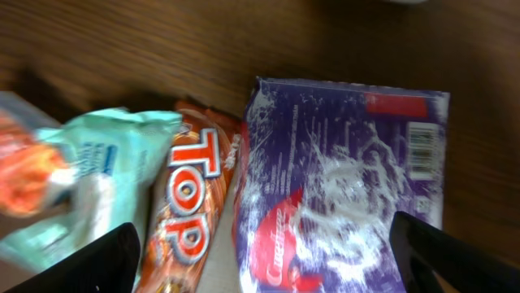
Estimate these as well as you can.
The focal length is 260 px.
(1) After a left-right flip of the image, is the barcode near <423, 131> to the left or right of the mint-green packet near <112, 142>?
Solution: left
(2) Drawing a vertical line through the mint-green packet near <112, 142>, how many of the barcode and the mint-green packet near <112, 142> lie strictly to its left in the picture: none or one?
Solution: none
